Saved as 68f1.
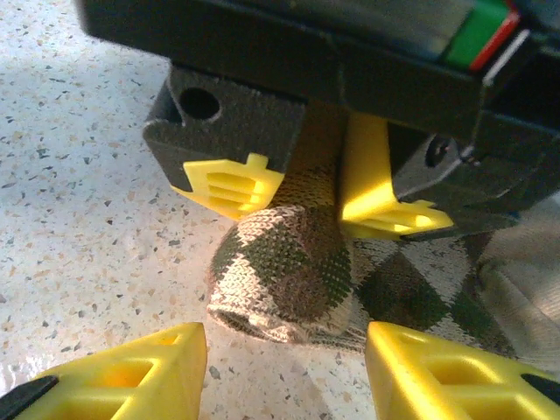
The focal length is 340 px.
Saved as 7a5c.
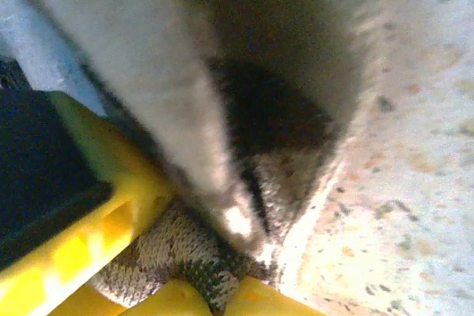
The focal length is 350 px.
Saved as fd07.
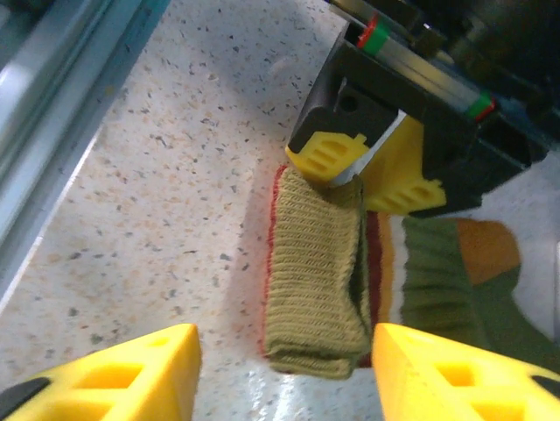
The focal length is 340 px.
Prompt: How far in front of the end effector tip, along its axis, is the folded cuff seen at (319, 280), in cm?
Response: 4 cm.

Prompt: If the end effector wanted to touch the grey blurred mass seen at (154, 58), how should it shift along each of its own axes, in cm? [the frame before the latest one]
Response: Left: 2 cm, up: 6 cm, forward: 3 cm.

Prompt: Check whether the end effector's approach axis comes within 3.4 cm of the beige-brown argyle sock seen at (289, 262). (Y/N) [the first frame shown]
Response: Y.

